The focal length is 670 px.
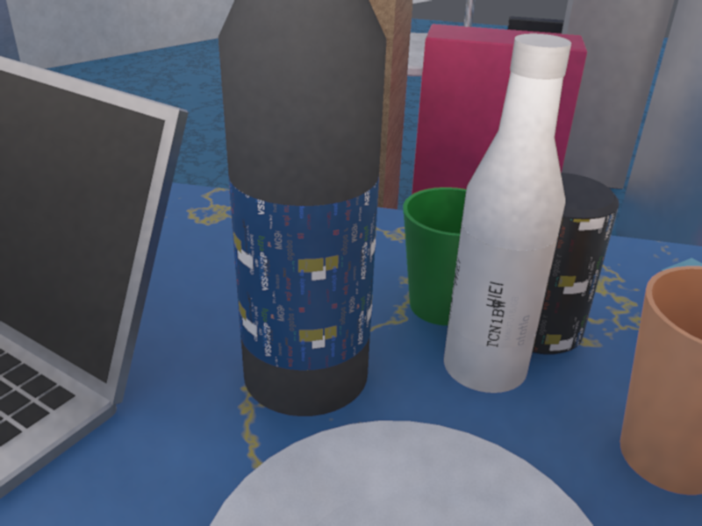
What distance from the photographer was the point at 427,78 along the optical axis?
164.3 centimetres

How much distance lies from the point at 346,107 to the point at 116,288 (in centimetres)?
19.5

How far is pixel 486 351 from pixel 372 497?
0.412 feet

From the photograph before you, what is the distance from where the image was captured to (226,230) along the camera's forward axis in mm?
643

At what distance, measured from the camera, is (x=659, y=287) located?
0.386 metres

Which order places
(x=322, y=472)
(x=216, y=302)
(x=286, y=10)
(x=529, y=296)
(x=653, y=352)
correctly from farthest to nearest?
(x=216, y=302) → (x=529, y=296) → (x=322, y=472) → (x=653, y=352) → (x=286, y=10)

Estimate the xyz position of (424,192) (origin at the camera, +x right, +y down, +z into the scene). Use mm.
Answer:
(58, -56, 525)

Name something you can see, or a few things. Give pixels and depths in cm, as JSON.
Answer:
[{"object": "bottle", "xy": [510, 227], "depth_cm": 39.3}]

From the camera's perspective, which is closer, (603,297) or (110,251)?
(110,251)

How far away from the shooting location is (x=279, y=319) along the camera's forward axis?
0.397 meters

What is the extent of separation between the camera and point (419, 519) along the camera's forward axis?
1.207 feet

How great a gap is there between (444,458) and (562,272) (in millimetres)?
153

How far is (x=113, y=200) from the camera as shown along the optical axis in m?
0.422

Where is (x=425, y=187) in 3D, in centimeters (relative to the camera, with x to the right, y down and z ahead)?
(20.0, -20.5, 179.7)

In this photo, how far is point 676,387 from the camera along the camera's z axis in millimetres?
353

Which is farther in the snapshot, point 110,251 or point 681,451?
point 110,251

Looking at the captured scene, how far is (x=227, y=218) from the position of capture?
2.173 feet

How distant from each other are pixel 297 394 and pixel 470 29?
4.792 feet
